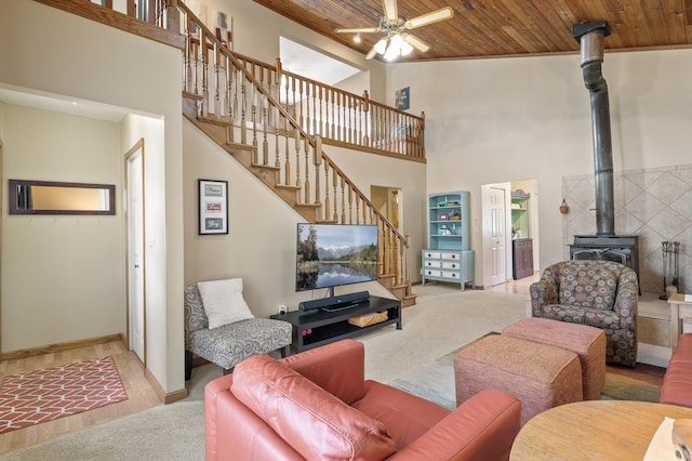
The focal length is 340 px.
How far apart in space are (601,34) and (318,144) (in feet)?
13.2

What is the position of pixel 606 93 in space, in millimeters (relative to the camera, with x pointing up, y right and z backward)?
(1887, 3588, -4719)

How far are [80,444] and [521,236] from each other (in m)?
9.32

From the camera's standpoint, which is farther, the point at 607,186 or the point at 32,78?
the point at 607,186

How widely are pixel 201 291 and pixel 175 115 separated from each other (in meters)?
1.47

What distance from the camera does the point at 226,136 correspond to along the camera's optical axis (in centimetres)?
339

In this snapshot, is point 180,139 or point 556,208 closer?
point 180,139

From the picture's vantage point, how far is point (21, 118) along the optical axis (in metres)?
3.54

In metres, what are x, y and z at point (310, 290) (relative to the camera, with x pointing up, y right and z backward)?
(-0.69, -0.40, -3.92)

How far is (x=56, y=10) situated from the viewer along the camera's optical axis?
2123 mm

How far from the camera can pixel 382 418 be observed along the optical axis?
5.05ft

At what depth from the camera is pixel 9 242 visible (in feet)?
11.3

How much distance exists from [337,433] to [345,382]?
0.79 meters

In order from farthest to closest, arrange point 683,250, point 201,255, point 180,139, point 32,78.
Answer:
1. point 683,250
2. point 201,255
3. point 180,139
4. point 32,78

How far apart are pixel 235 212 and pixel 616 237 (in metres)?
4.83

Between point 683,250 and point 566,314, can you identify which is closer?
point 566,314

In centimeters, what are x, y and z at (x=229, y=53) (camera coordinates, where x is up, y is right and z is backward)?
(187, -123, -361)

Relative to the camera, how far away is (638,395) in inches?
99.1

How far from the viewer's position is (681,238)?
461 cm

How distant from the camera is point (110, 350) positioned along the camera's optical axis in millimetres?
3717

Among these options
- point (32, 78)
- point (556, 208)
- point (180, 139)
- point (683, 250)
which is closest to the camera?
point (32, 78)

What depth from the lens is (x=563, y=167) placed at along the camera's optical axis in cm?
566

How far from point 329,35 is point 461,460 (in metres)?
7.64
